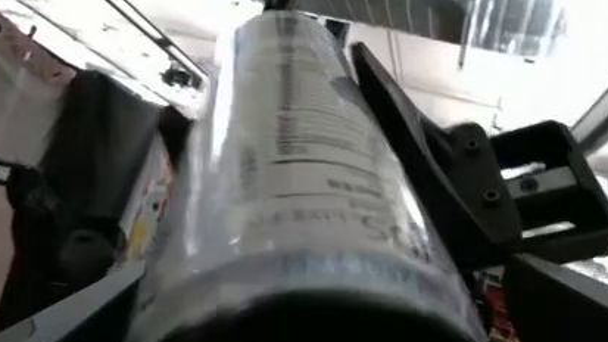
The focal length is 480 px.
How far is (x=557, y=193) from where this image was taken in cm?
19.0

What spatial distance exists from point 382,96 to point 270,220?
8.5 cm

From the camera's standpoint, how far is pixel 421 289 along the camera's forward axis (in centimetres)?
6.6

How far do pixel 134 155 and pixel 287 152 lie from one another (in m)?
3.26

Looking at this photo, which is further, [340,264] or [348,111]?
[348,111]

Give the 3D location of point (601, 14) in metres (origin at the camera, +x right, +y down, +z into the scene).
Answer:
(1.436, -0.752, 2.405)

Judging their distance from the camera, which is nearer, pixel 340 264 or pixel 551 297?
pixel 340 264

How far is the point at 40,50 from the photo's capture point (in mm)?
2348

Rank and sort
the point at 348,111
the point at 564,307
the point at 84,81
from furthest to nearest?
the point at 84,81 → the point at 348,111 → the point at 564,307

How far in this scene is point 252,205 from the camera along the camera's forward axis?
0.252ft

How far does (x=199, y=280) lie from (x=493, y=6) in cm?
282.8

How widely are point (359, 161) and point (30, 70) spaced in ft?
8.65

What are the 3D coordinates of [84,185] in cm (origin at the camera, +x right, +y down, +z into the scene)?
(-129.8, 8.5, 275.9)

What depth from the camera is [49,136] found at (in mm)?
2600

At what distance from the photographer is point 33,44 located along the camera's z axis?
229.8 centimetres

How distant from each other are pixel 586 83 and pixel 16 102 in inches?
120.48

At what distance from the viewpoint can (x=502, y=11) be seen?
256.8 centimetres

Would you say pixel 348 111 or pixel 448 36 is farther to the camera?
pixel 448 36

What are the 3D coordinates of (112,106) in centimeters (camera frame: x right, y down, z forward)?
(-117.9, -39.0, 291.4)

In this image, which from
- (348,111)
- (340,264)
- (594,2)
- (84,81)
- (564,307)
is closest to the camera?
(340,264)

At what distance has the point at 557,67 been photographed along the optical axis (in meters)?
2.82

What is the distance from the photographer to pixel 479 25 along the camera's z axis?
8.868ft
